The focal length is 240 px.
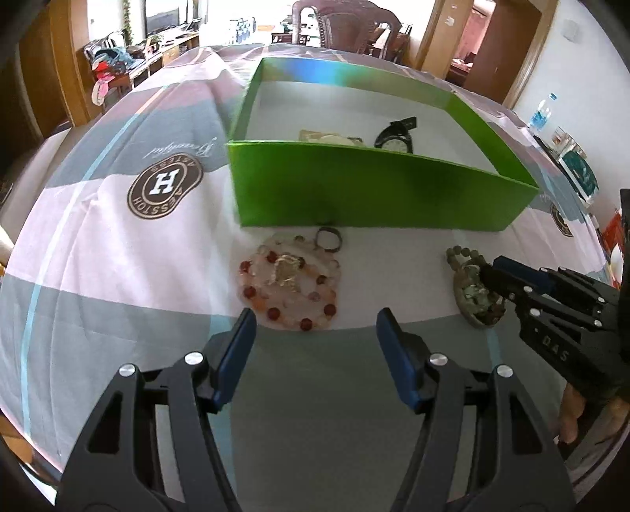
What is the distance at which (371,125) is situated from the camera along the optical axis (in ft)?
0.930

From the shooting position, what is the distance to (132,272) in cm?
14.1

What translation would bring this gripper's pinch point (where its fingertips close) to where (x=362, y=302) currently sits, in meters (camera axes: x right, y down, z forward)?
(0.031, 0.000, 0.027)

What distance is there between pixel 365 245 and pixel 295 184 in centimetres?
7.4

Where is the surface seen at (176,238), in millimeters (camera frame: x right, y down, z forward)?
(-105, -8, 161)

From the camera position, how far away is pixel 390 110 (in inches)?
11.56

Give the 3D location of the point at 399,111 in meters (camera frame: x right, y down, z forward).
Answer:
(0.120, -0.199, 0.294)

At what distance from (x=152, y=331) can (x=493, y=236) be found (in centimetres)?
32.4

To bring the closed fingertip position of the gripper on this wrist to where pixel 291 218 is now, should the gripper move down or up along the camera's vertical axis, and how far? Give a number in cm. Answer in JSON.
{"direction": "up", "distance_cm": 5.7}

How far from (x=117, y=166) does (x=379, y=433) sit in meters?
0.345

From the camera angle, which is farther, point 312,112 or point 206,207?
point 312,112

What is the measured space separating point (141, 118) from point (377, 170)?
353 mm

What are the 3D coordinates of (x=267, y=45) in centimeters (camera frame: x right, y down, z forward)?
(-14.2, -60.3, 51.7)

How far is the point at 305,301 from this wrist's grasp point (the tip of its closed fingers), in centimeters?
2.1

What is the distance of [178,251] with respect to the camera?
156 mm

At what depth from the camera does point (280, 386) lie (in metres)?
0.122

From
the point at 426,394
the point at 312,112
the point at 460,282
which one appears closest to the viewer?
the point at 426,394

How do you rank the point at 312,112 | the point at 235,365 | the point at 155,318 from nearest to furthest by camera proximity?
1. the point at 235,365
2. the point at 155,318
3. the point at 312,112

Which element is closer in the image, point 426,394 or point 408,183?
point 426,394

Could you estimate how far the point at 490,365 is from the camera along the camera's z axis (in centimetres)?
14.0

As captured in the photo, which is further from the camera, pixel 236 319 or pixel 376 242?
pixel 376 242

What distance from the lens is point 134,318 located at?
125 mm

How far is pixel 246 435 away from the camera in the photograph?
0.103 meters

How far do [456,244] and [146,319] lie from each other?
0.848 feet

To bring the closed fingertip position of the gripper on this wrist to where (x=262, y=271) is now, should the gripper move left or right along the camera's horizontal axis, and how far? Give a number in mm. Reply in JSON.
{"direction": "left", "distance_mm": 35}

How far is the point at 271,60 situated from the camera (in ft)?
0.726

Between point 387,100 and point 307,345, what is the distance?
0.319 meters
